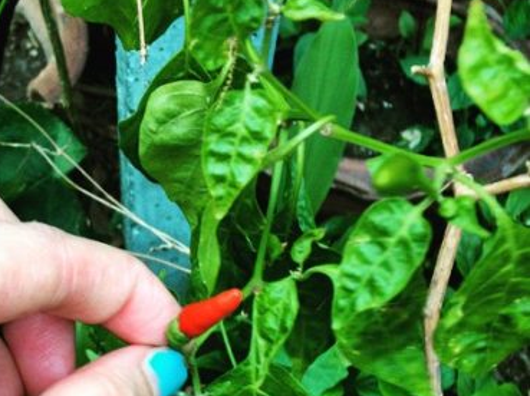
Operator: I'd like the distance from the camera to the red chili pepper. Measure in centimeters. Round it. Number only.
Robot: 31
